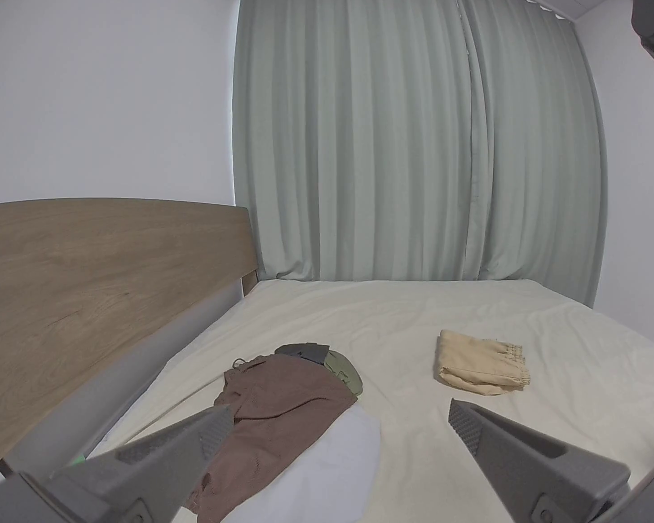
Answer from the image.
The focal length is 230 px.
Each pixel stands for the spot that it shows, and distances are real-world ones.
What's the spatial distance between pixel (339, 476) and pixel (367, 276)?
approximately 129.2 centimeters
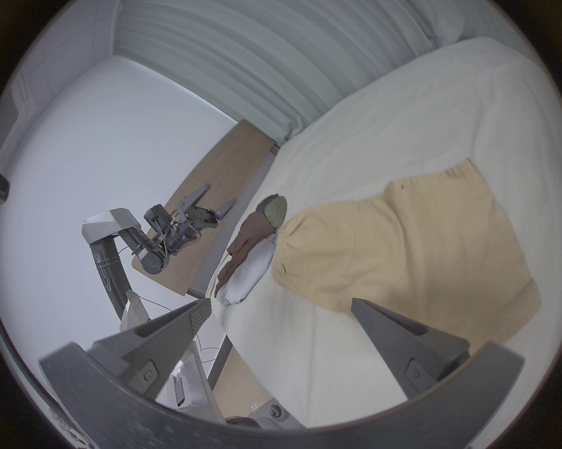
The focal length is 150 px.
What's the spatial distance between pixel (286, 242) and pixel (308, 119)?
approximately 117.6 centimeters
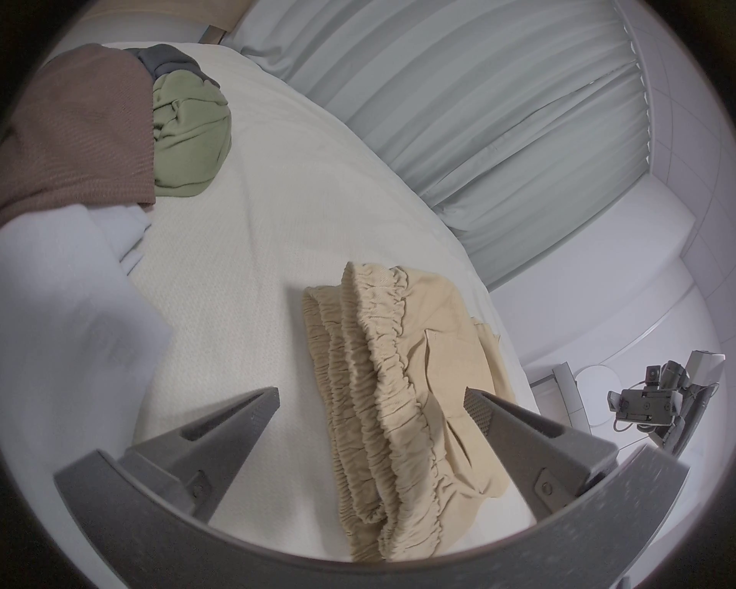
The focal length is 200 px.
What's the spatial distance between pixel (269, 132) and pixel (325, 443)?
approximately 33.9 centimeters
